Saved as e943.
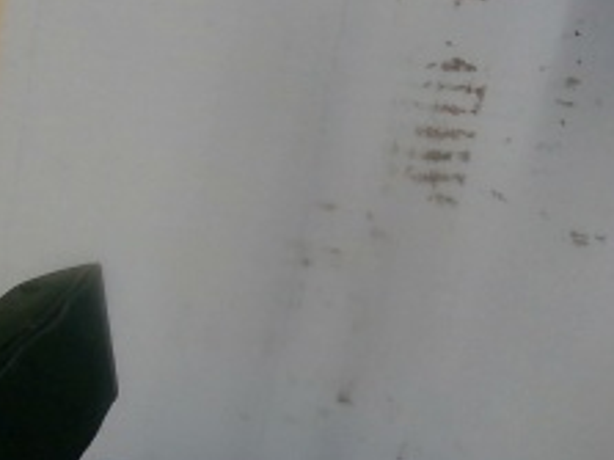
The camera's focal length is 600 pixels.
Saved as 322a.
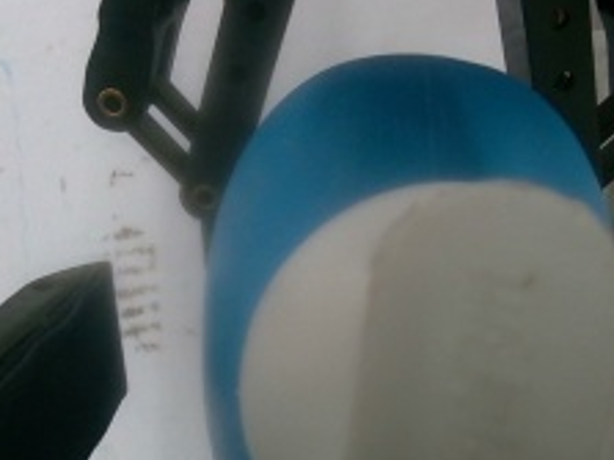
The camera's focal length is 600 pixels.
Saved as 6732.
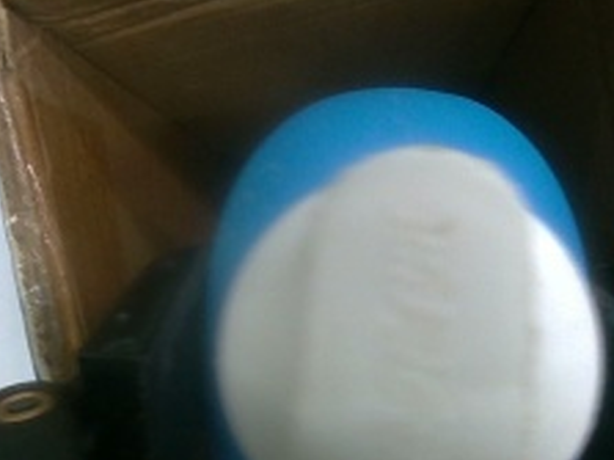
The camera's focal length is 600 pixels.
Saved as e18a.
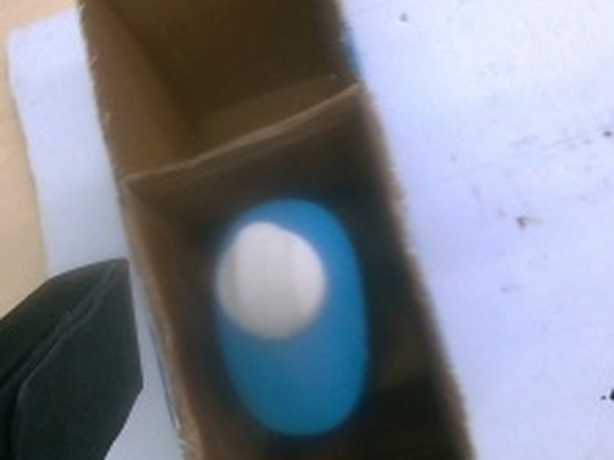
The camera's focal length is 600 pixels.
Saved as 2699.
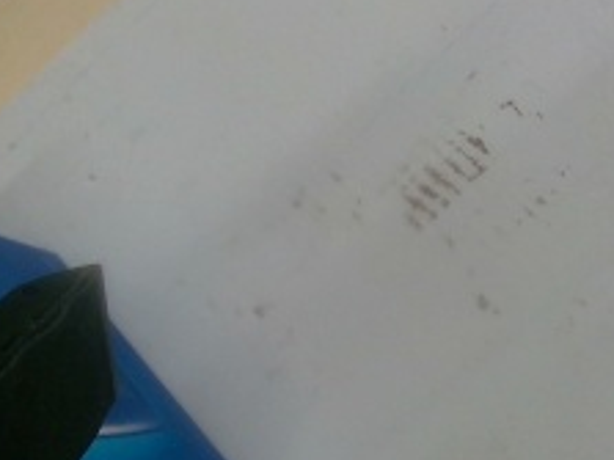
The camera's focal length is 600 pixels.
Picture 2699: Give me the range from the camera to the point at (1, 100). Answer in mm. 470 millimetres
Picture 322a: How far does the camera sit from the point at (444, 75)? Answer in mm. 67 millimetres
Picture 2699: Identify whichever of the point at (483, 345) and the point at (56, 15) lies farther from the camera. The point at (56, 15)
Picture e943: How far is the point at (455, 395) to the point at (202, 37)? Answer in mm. 233 millimetres
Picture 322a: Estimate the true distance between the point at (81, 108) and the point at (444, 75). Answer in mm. 323 millimetres
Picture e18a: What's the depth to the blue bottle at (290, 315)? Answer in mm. 179 millimetres
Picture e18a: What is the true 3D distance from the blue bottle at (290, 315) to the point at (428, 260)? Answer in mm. 204 millimetres
